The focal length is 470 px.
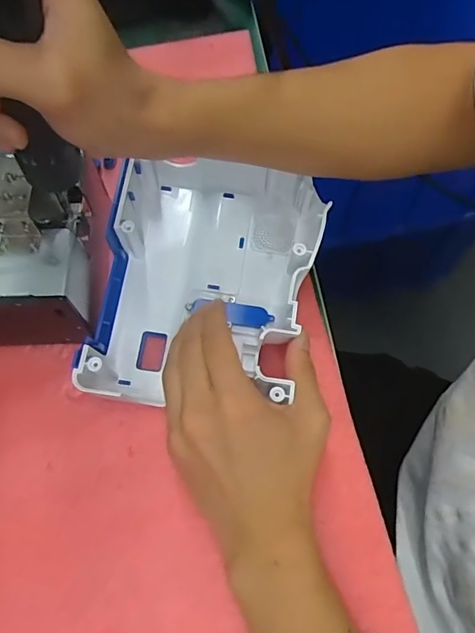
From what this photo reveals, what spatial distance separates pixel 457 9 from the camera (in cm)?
85.4

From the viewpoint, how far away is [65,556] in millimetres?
288

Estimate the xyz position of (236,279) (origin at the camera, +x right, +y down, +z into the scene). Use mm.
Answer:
(-1, -26, 337)

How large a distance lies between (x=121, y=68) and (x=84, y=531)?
0.266 metres

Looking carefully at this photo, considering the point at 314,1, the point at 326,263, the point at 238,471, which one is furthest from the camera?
the point at 326,263

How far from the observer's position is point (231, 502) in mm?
250

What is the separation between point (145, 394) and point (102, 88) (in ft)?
0.636

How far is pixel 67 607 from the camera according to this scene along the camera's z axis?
0.274 metres

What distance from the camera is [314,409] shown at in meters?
0.275

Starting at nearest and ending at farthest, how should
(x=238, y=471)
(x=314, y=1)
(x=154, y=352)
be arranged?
(x=238, y=471) < (x=154, y=352) < (x=314, y=1)

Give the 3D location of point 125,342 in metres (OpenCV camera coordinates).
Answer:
(-0.079, 0.018, 0.328)

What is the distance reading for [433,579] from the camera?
0.389 meters

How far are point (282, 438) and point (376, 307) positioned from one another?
1.030 m

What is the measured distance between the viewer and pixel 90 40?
18.6 cm

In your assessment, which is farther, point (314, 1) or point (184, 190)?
point (314, 1)

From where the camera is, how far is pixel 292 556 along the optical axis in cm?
24.6

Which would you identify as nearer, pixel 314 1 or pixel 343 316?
pixel 314 1

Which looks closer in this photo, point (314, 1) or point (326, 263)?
point (314, 1)

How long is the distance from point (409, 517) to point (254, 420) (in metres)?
0.264

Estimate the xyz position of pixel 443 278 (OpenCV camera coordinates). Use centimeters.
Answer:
(51.4, -9.5, 116.6)

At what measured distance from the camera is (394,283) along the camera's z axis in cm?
119.5

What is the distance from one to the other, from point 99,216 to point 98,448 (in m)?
0.160

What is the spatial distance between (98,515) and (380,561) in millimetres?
177
